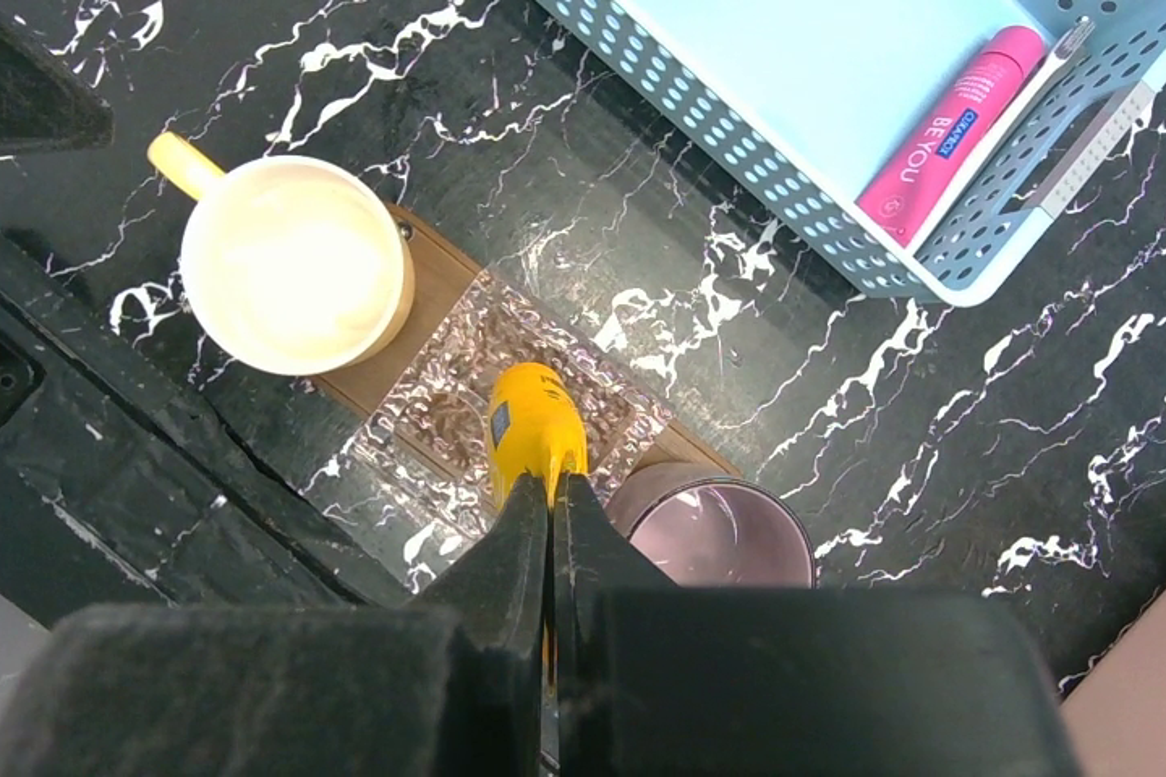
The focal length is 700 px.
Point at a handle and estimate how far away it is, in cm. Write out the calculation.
Location: (187, 169)
Endpoints: (154, 141), (211, 187)
Size in the image = √((211 − 154)² + (187 − 141)²) = 73 px
Actual size ≈ 2.8 cm
Distance from the camera = focal length × actual size ÷ size in the image = 700 × 2.8 ÷ 73 = 26.8 cm
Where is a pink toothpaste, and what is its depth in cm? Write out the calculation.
Location: (907, 186)
Endpoints: (932, 109), (975, 143)
Size in the image = √((975 − 932)² + (143 − 109)²) = 55 px
Actual size ≈ 3.0 cm
Distance from the camera = focal length × actual size ÷ size in the image = 700 × 3.0 ÷ 55 = 38.2 cm
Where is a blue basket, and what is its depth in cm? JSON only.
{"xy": [760, 73], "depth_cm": 39.8}
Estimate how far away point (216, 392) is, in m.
0.384
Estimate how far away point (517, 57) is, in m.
0.388
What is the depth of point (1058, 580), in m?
0.435
